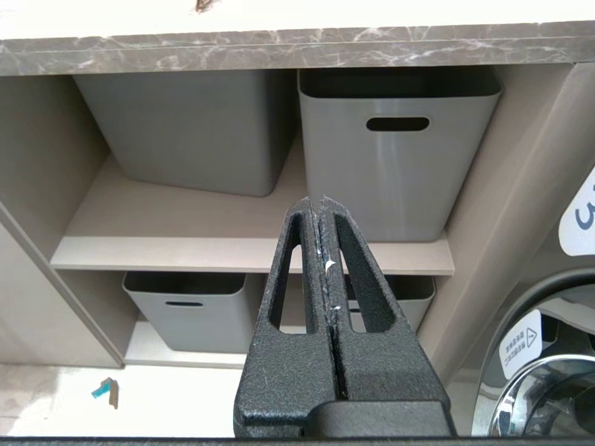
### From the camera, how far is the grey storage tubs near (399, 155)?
Roughly 56.3 centimeters.

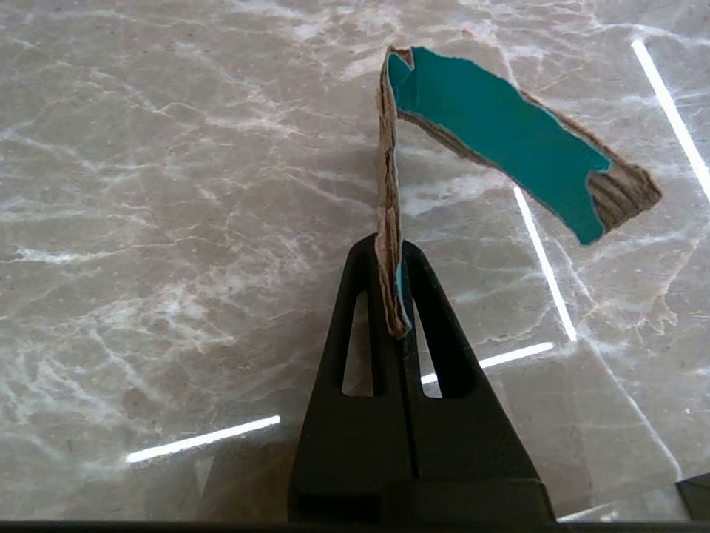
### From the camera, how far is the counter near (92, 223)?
Roughly 14.9 centimeters.

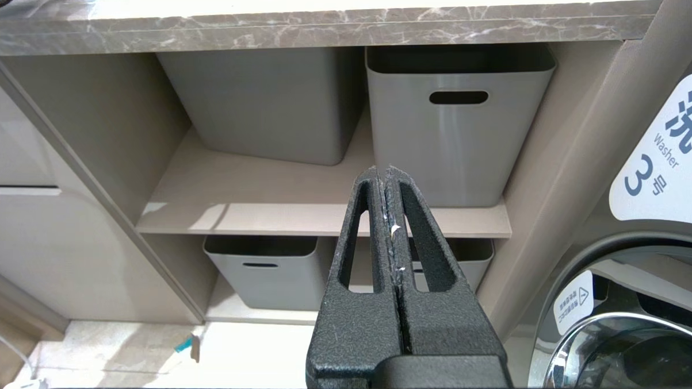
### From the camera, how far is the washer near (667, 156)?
Roughly 31.4 centimeters.

